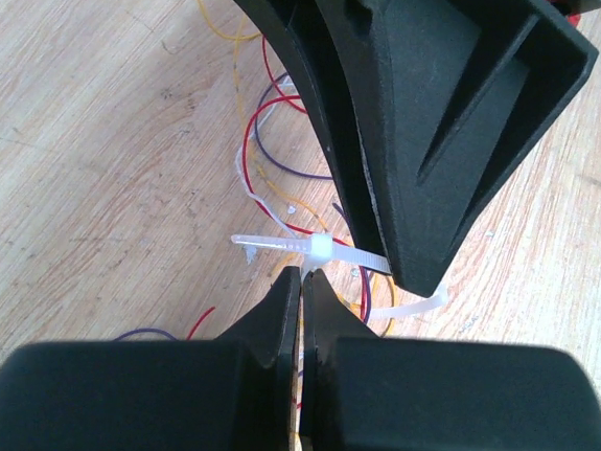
hey which is further back, the point at (583, 60) or the point at (197, 167)
the point at (197, 167)

Seen from the camera, which is farther off, the point at (405, 231) or the point at (100, 61)?
the point at (100, 61)

So how far away from us is the point at (525, 299) in this picture, in mm?
about 234 mm

Please report the distance between the lens and the point at (495, 208). In mm, please.
about 255 mm

